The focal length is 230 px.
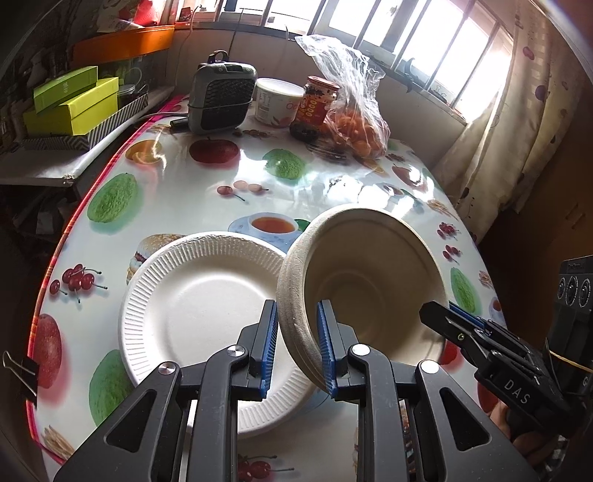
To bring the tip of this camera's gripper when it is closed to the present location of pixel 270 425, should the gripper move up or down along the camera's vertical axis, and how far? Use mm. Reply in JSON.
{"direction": "down", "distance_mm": 91}

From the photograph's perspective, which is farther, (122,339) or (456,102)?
(456,102)

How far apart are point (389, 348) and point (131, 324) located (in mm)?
206

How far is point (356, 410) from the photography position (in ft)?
0.56

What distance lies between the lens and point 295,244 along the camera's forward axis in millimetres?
124

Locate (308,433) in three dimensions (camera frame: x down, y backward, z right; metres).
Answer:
(0.160, -0.150, 0.012)

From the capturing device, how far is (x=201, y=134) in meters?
0.34

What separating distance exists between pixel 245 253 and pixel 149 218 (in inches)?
5.21

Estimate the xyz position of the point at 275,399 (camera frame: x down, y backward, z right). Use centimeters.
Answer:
(11.1, -14.3, -1.5)

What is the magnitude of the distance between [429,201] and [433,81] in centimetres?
48.7

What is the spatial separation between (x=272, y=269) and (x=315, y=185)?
0.19 m

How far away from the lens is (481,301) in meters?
0.31

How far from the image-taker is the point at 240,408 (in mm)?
134

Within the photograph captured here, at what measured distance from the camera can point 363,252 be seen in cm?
17.3

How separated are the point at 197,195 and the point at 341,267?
20.2 cm

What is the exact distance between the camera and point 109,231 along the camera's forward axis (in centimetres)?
19.8

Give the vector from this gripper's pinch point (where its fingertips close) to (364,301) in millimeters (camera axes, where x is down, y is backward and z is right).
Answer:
(8, -46, 57)

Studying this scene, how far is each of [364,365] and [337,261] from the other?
104mm

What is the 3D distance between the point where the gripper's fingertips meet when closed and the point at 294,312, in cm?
2.7

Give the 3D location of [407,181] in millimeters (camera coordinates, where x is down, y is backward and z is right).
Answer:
(-163, -483, 270)

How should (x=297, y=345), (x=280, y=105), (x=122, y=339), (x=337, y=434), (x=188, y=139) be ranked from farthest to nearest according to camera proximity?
(x=280, y=105), (x=188, y=139), (x=337, y=434), (x=122, y=339), (x=297, y=345)

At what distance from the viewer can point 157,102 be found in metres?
0.45

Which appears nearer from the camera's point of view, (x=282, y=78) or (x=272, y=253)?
(x=272, y=253)

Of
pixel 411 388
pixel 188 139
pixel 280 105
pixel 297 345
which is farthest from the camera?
pixel 280 105

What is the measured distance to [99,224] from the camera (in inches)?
7.74

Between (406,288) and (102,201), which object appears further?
(102,201)

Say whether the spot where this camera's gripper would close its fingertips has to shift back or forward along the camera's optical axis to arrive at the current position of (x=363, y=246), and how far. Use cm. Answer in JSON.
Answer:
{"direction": "forward", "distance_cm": 4.0}
